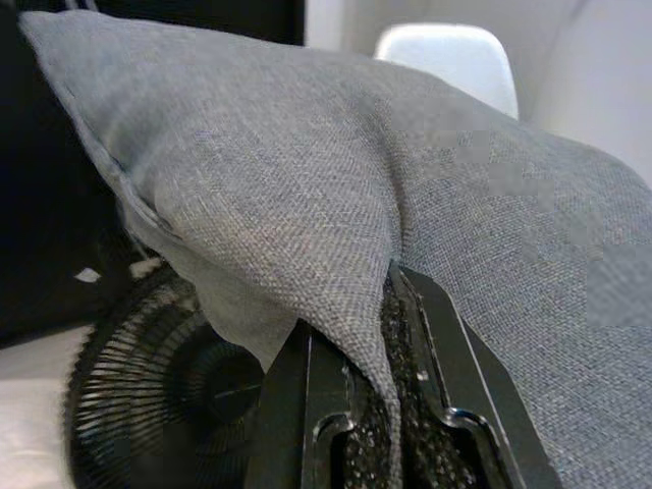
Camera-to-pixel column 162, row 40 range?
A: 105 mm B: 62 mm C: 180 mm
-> C
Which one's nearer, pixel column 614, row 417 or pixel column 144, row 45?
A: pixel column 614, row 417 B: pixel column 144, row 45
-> A
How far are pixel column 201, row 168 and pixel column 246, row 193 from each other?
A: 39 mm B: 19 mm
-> B
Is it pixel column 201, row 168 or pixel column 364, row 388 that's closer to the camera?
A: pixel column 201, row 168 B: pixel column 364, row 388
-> B
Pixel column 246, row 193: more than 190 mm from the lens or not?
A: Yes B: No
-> B
